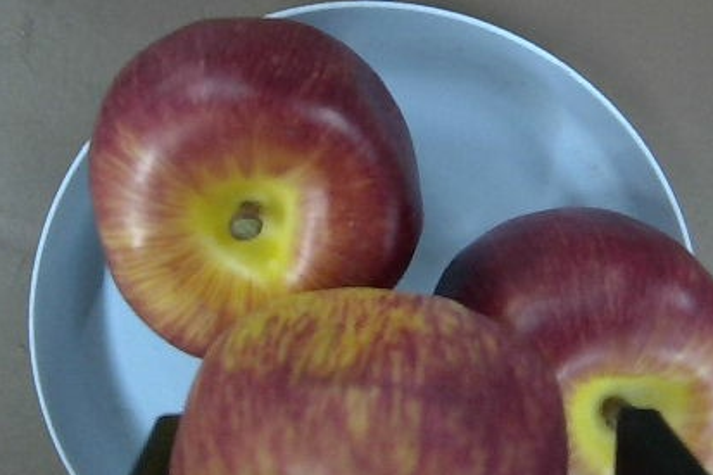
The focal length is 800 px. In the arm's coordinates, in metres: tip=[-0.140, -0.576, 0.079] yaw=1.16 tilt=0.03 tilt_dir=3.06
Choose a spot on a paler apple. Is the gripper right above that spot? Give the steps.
Paler apple: pixel (366, 425)
Spot straight below the gripper: (388, 321)
Offset right in the picture ≈ -0.007 m
Offset up in the picture ≈ 0.021 m (as if seen from straight overhead; perspective puts the point's pixel below the landing spot)
Picture right, in the arm's axes = (cos(yaw), sin(yaw)) = (cos(1.16), sin(1.16)) = (0.399, 0.917)
Picture up, in the arm's axes = (-sin(yaw), cos(yaw)) = (-0.917, 0.399)
Move = offset right × picture right + offset up × picture up = -0.007 × (0.399, 0.917) + 0.021 × (-0.917, 0.399) = (-0.022, 0.002) m
Goal = tip + move = (-0.140, -0.576) + (-0.022, 0.002) = (-0.162, -0.574) m
Distance to move = √((-0.022)² + 0.002²) = 0.022 m
Lined up (within 0.02 m)? 0.022 ≥ 0.02, so no
